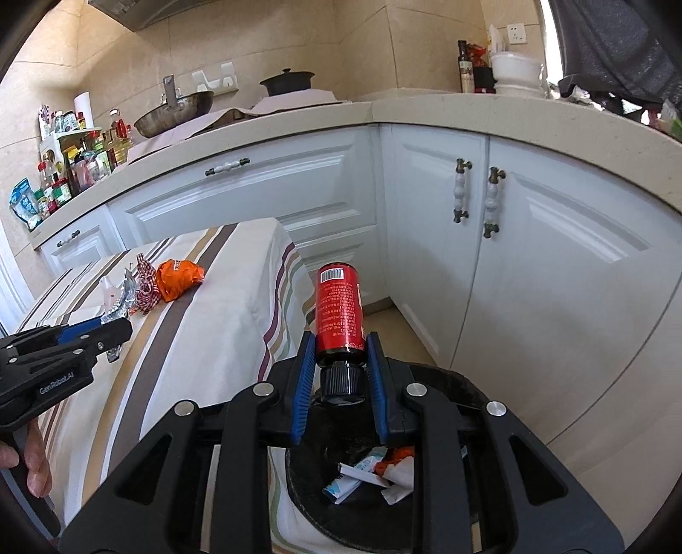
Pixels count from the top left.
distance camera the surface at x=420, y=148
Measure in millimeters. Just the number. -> 509
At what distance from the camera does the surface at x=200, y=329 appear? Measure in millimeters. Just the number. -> 215
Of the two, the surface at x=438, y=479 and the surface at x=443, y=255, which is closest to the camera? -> surface at x=438, y=479
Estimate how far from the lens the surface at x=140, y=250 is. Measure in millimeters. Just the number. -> 420
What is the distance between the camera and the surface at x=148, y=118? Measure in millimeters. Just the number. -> 575
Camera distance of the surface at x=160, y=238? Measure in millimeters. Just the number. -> 619
